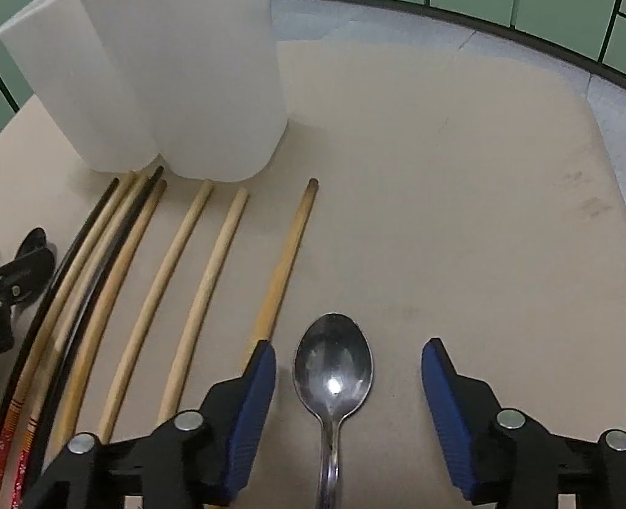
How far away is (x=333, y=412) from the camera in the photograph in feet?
0.399

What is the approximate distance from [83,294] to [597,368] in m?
0.236

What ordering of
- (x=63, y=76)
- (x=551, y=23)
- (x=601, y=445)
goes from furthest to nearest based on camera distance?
1. (x=551, y=23)
2. (x=63, y=76)
3. (x=601, y=445)

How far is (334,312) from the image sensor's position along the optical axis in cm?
14.6

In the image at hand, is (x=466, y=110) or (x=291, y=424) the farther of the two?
(x=466, y=110)

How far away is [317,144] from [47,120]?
0.294m

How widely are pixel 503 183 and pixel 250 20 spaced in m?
0.139

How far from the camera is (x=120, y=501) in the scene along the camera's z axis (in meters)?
0.065

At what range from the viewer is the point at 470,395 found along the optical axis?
8.5 centimetres

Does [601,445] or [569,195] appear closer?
[601,445]

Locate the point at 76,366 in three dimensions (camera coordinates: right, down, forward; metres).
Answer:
(-0.111, 0.051, 0.144)

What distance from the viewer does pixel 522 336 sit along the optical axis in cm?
12.7

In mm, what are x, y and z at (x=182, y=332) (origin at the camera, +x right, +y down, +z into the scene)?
(-56, 33, 151)

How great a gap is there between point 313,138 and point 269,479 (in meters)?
0.167

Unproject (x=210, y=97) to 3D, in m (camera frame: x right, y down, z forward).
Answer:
(-0.044, -0.065, 0.144)

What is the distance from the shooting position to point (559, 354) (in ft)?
0.393

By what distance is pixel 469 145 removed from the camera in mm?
184

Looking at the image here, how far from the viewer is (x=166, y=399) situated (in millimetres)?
133

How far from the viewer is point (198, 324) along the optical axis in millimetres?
151

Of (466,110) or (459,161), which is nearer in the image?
(459,161)

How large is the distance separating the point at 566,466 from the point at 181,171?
20.6cm

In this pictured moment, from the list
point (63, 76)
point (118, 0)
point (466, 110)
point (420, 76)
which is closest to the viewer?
point (118, 0)

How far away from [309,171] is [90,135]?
131 millimetres
